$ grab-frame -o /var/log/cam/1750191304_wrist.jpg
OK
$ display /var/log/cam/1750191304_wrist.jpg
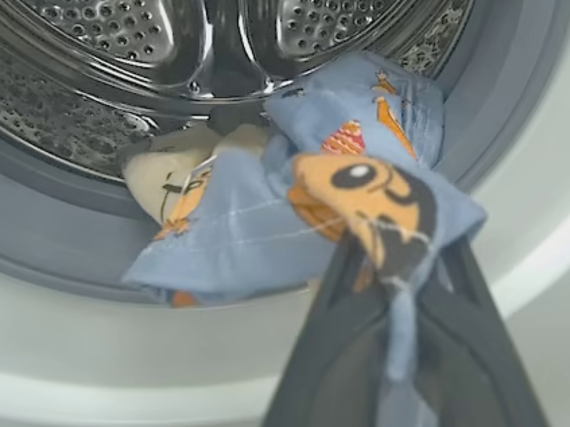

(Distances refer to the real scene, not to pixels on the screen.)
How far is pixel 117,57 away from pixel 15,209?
distance from pixel 117,57 to pixel 15,209 is roughly 0.358 metres
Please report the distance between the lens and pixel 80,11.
From the lens, pixel 80,11 is about 0.649 metres away.
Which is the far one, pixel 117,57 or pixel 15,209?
Comparing pixel 15,209 and pixel 117,57, the more distant object is pixel 117,57.
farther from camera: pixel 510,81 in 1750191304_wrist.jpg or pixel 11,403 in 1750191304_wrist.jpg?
When pixel 510,81 in 1750191304_wrist.jpg and pixel 11,403 in 1750191304_wrist.jpg are compared by camera distance, the farther is pixel 11,403 in 1750191304_wrist.jpg.
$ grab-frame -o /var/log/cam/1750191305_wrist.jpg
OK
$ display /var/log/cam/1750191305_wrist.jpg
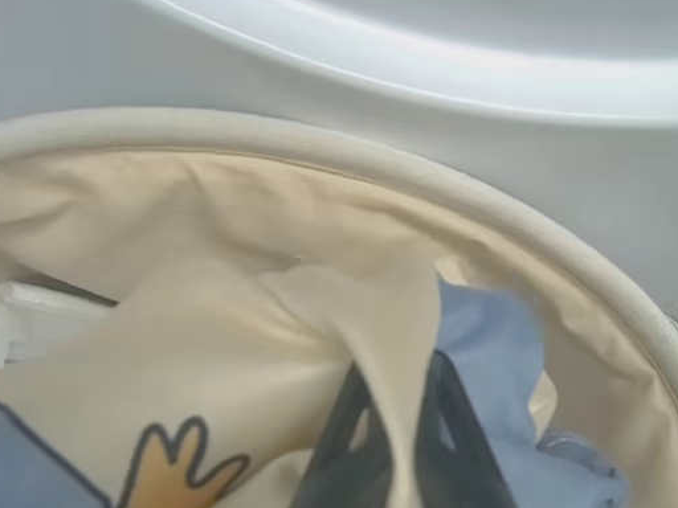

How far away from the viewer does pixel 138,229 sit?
The depth of pixel 138,229 is 0.261 metres.
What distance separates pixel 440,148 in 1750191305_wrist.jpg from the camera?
Pixel 440,148 in 1750191305_wrist.jpg appears at a camera distance of 0.245 metres.
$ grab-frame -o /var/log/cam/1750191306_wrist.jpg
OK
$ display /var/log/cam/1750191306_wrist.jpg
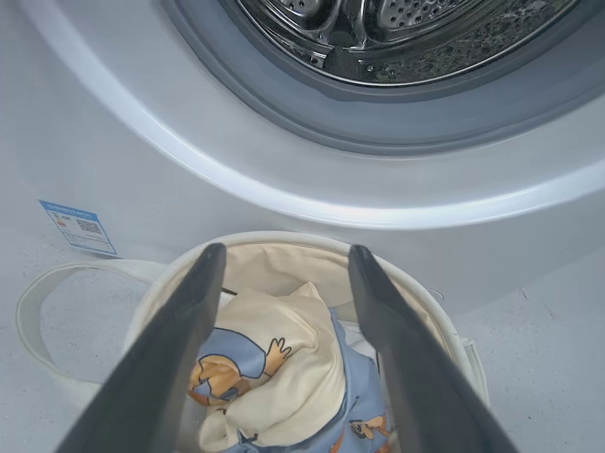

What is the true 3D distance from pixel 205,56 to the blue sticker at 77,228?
The distance from pixel 205,56 to the blue sticker at 77,228 is 0.340 metres.
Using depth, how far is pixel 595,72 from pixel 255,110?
The direct distance between pixel 595,72 and pixel 255,110 works out to 0.232 metres.
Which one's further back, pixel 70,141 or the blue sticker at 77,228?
Between pixel 70,141 and the blue sticker at 77,228, the object deeper in the scene is the blue sticker at 77,228.
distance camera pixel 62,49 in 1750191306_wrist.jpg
The image puts pixel 62,49 in 1750191306_wrist.jpg at a depth of 0.199 metres.
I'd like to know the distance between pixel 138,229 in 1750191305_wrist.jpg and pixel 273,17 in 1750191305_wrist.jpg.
distance from pixel 138,229 in 1750191305_wrist.jpg to pixel 273,17 in 1750191305_wrist.jpg is roughly 0.098 metres
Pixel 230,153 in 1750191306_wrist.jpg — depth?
Pixel 230,153 in 1750191306_wrist.jpg appears at a camera distance of 0.285 metres.
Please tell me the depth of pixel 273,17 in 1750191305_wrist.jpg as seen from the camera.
The estimated depth of pixel 273,17 in 1750191305_wrist.jpg from the camera is 0.217 metres.
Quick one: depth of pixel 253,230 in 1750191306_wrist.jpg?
The camera is separated from pixel 253,230 in 1750191306_wrist.jpg by 0.348 metres.
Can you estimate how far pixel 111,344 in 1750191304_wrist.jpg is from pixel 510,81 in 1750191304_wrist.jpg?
A straight line from pixel 510,81 in 1750191304_wrist.jpg to pixel 111,344 in 1750191304_wrist.jpg would be 0.261 metres long.
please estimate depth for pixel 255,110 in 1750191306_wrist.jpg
The camera's distance to pixel 255,110 in 1750191306_wrist.jpg comes out to 0.242 metres.
